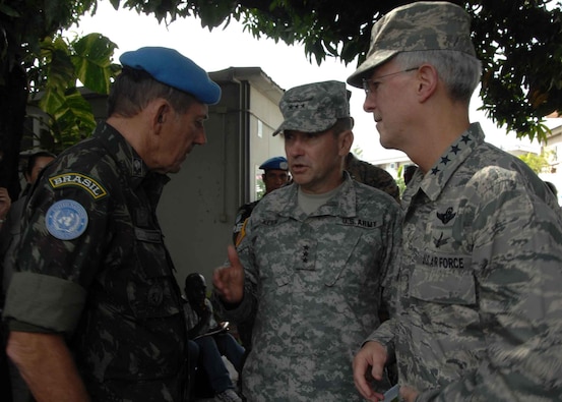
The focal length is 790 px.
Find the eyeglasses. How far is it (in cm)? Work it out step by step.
Position in the image: (376, 81)
Opposite edges: (363, 88), (419, 67)
Size in pixels = sqrt((419 - 363)^2 + (88 - 67)^2) = 60 px
True size: about 10.3 cm
Distance = focal length * true size / size in pixels = 790 * 10.3 / 60 = 135.6 cm
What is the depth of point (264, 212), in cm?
189.6
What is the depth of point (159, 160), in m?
1.488
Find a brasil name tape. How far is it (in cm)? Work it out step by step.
Position in the image: (79, 183)
Opposite edges: (50, 177), (107, 192)
Size in pixels = sqrt((107 - 50)^2 + (192 - 177)^2) = 59 px
True size: about 9.6 cm
Distance = focal length * true size / size in pixels = 790 * 9.6 / 59 = 128.5 cm
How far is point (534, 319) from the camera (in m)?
1.055
